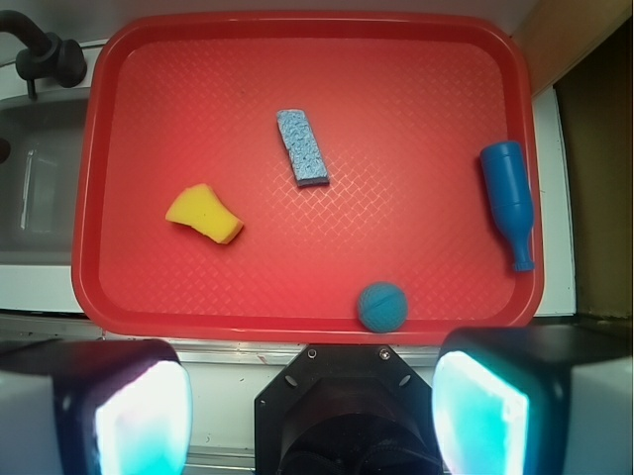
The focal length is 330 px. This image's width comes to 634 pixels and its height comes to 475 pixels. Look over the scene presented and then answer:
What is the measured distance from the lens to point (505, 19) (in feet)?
0.929

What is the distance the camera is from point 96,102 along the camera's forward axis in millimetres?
287

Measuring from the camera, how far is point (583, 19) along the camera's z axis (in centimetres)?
20.9

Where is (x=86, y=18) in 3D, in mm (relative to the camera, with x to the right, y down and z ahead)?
(-211, -220, 292)

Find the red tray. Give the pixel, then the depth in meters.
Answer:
(297, 40), 0.304 meters

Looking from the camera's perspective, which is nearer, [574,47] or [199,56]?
[574,47]

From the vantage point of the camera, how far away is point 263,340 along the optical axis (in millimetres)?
268

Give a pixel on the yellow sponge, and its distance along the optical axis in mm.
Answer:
[204,214], 271 mm

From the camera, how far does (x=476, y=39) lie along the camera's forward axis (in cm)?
29.5

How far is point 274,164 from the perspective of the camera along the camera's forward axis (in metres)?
0.295

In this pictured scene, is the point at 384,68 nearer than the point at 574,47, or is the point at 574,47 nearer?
the point at 574,47

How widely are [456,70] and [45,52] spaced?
1.258 feet

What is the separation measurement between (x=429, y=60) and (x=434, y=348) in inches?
10.41

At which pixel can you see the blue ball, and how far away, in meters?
(382, 306), 0.249 meters

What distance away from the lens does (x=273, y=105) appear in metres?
0.300

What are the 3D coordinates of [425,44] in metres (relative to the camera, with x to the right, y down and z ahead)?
(0.119, -0.191, 0.302)

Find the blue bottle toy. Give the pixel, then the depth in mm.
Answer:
[509,200], 260 mm

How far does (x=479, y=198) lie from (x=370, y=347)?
0.541 ft

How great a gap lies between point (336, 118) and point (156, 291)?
0.737 feet

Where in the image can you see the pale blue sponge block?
[302,146]

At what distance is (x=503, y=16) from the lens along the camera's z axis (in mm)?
282
